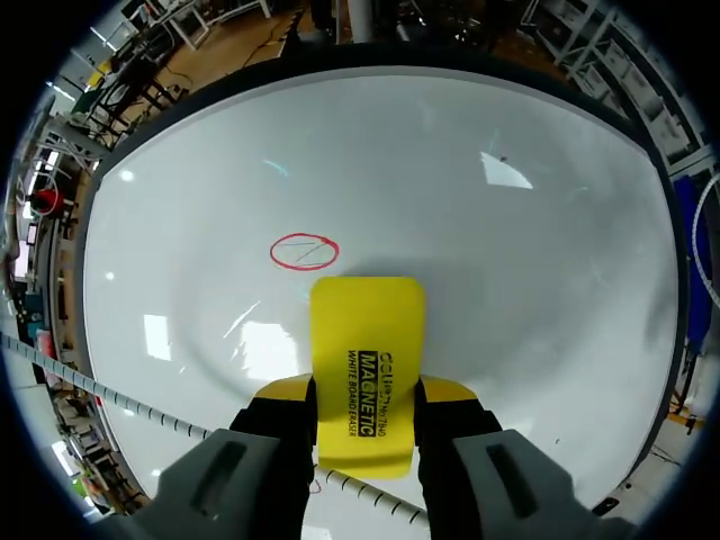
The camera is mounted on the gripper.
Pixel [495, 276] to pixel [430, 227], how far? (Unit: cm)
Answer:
4.7
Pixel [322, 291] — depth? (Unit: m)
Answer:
0.092
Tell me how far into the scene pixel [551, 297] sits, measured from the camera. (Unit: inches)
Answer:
4.6
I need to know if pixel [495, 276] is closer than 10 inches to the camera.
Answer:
Yes
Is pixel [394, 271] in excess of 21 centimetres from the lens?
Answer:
No
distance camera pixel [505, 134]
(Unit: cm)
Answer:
12.6
